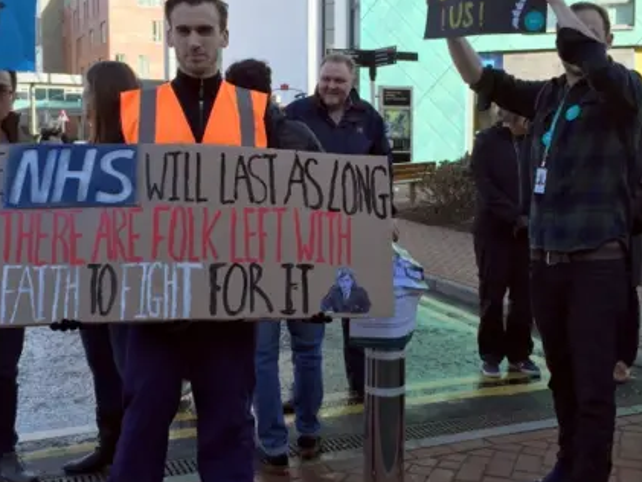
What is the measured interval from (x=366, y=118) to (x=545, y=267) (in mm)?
1618

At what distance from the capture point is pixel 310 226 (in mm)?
2914

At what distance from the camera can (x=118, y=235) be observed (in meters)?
2.79

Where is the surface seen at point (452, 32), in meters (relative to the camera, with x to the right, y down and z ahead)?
(0.54, -0.85, 3.40)

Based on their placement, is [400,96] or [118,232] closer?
[118,232]

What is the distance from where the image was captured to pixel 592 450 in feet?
11.0

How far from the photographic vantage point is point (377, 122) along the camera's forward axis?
4.70 m

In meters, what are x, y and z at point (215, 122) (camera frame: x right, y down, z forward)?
(-0.37, -0.42, 2.94)

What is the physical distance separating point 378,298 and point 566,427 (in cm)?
131

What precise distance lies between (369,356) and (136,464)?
3.31 ft

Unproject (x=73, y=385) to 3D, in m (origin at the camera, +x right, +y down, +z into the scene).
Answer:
(-1.68, 0.98, 5.78)

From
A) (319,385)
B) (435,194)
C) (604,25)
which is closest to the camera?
(604,25)

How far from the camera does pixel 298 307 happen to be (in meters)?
2.86

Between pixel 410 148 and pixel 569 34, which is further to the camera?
pixel 410 148

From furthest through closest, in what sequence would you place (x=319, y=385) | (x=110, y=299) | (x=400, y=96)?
1. (x=400, y=96)
2. (x=319, y=385)
3. (x=110, y=299)

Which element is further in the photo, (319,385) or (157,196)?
(319,385)

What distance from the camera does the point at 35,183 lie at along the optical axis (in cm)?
278

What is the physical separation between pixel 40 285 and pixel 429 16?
6.30ft

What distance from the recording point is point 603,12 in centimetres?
329

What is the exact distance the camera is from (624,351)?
5.32m

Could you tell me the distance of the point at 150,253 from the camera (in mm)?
2791

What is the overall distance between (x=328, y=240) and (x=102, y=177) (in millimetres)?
793

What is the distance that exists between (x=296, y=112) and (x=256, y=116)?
1643 millimetres
